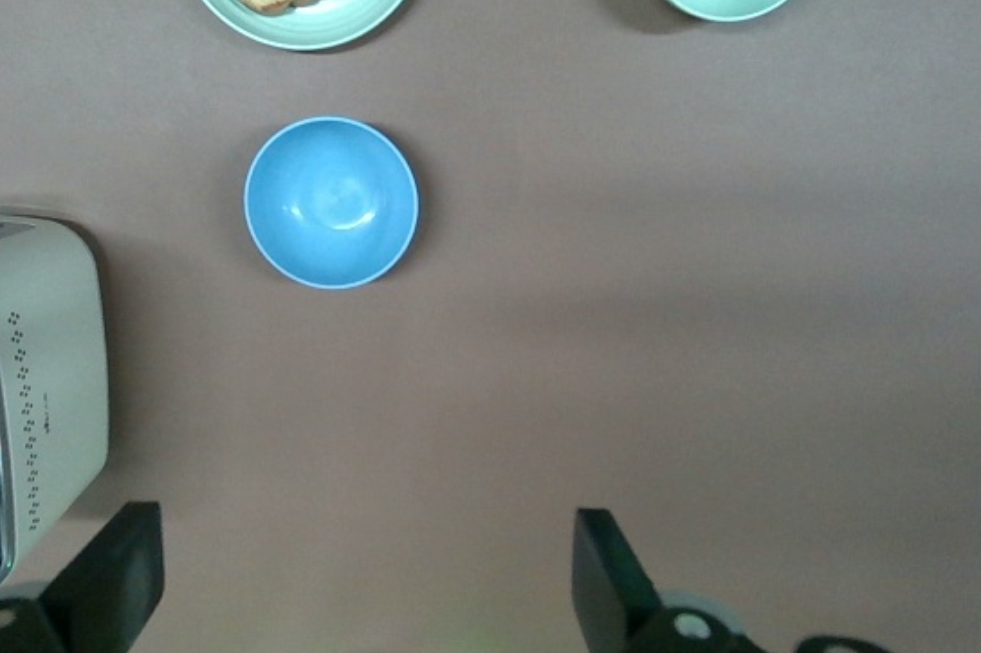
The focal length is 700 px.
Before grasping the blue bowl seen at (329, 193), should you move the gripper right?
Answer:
Nope.
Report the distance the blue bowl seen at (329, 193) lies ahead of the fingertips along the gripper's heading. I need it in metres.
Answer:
0.430m.
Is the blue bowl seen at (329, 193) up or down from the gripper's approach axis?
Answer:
Up.
